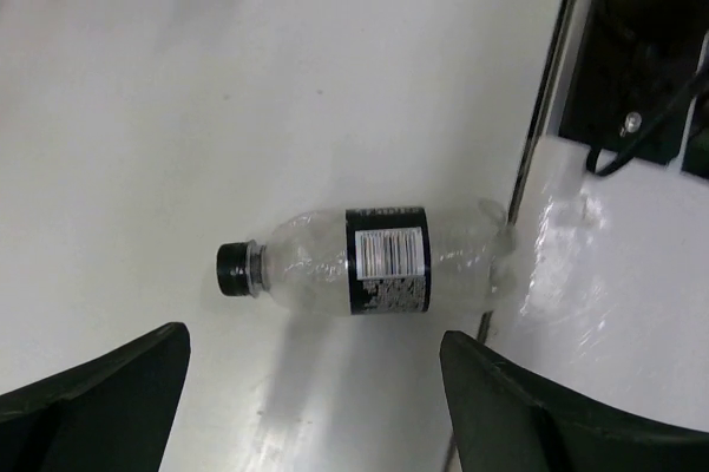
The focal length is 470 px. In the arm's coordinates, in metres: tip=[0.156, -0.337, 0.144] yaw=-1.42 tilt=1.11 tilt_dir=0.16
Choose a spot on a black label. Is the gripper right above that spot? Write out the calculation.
Black label: pixel (387, 238)
Going straight down, the gripper lands at: (326, 363)
Offset right in the picture ≈ 0.032 m
Offset up in the picture ≈ 0.058 m
Picture right, in the arm's axes = (cos(yaw), sin(yaw)) = (cos(-1.42), sin(-1.42)) = (0.150, -0.989)
Picture up, in the arm's axes = (-sin(yaw), cos(yaw)) = (0.989, 0.150)
Move = offset right · picture right + offset up · picture up = 0.032 · (0.150, -0.989) + 0.058 · (0.989, 0.150) = (0.062, -0.023) m
New position = tip + move = (0.156, -0.337) + (0.062, -0.023) = (0.218, -0.360) m
Length of the move = √(0.062² + (-0.023)²) = 0.066 m
Lined up (within 0.02 m)? 0.066 ≥ 0.02, so no
